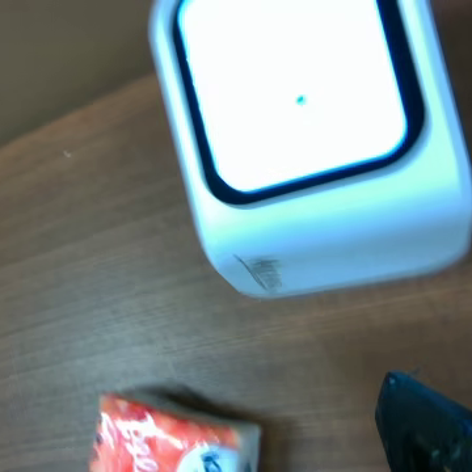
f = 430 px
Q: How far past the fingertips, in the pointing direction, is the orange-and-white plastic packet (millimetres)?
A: about 54 millimeters
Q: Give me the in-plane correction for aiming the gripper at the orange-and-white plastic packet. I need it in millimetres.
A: left by 6 millimeters; down by 79 millimeters
